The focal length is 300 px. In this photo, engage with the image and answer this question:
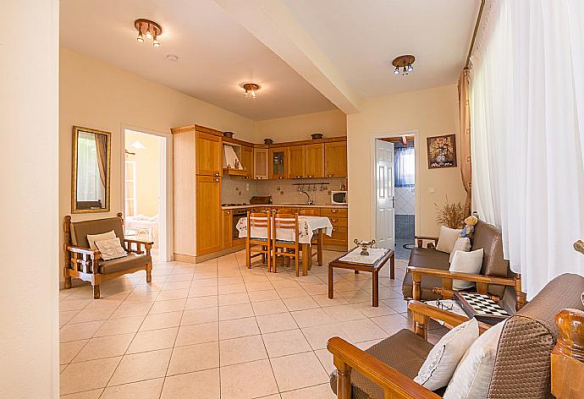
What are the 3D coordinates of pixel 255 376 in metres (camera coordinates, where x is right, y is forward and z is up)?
(-0.24, 2.00, -1.17)

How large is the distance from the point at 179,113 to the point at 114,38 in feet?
6.30

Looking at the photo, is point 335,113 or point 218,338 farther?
point 335,113

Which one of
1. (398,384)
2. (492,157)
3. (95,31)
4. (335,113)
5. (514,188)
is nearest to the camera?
(398,384)

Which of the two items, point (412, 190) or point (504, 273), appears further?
point (412, 190)

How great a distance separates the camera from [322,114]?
23.0ft

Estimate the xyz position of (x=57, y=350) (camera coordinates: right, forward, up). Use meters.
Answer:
(-0.79, 1.02, -0.51)

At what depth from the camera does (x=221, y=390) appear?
185 cm

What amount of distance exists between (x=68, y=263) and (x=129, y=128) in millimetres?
2086

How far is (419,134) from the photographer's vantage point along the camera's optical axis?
5148 mm

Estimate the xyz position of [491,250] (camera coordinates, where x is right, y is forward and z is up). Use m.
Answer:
(1.58, 2.40, -0.41)

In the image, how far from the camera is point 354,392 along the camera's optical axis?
1.30 m

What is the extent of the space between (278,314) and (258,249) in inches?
76.7

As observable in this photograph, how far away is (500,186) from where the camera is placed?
238 centimetres

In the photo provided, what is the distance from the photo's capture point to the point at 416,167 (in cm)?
523

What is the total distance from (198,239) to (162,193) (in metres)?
1.05

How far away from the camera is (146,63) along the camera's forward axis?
428 centimetres

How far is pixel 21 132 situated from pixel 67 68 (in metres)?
3.82

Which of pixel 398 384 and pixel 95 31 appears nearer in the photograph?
pixel 398 384

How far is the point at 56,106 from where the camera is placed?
3.40 feet

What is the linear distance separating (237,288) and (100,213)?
2266mm

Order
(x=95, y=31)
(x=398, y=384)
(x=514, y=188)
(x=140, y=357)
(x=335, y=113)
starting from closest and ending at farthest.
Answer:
(x=398, y=384) → (x=514, y=188) → (x=140, y=357) → (x=95, y=31) → (x=335, y=113)

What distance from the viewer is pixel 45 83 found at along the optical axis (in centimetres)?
99
